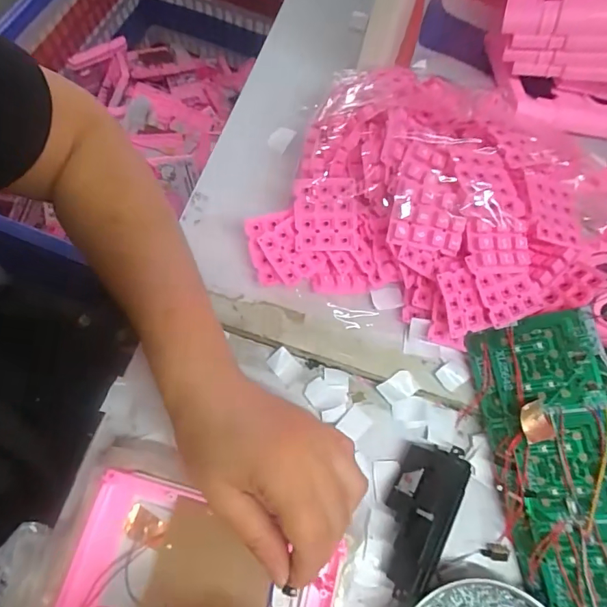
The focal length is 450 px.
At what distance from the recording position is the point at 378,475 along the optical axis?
0.362 m

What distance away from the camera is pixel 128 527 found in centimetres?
29.9

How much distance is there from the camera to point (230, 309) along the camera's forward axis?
0.375 meters

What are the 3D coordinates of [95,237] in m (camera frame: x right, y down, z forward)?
(-0.137, -0.043, 0.288)

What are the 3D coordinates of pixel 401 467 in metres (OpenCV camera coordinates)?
(0.074, 0.124, 0.355)

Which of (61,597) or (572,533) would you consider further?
(572,533)

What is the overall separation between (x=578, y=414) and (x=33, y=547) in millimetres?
385

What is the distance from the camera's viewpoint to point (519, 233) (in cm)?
36.1

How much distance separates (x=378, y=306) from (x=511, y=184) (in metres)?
0.140

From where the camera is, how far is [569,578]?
12.94 inches

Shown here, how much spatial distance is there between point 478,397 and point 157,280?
0.869 feet

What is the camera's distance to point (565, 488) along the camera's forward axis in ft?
1.098

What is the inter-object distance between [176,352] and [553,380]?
0.893 ft

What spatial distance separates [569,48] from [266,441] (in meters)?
0.424

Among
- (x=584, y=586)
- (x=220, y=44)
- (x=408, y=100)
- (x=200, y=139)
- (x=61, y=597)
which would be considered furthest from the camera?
(x=220, y=44)

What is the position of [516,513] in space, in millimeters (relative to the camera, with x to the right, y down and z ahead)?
(155, 153, 347)

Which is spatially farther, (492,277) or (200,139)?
(200,139)

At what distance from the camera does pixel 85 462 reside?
0.335 m

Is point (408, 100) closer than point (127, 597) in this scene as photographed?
No

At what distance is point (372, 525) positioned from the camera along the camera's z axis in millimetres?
349

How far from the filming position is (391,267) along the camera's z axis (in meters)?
0.379

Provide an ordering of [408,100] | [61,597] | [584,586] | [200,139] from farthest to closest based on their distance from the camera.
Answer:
[200,139], [408,100], [584,586], [61,597]

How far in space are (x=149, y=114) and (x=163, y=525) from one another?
727 millimetres
